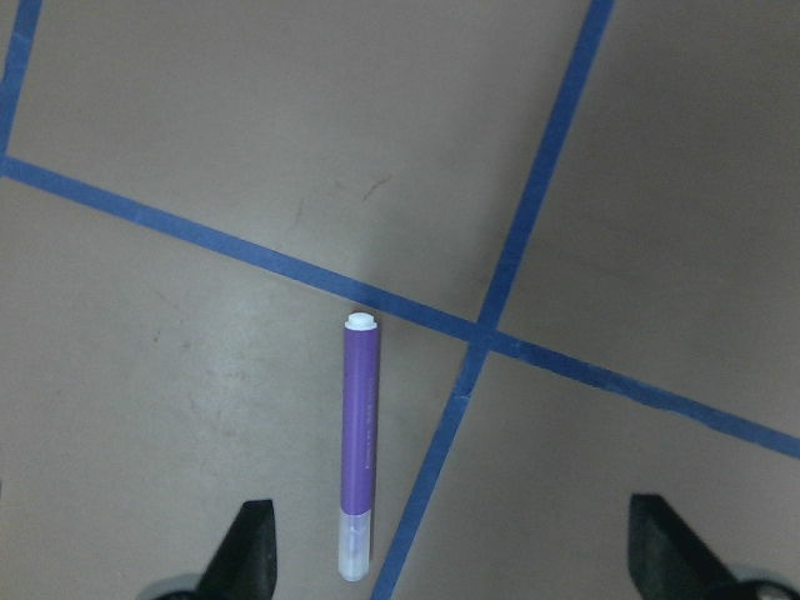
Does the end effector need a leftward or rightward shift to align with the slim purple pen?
Left.
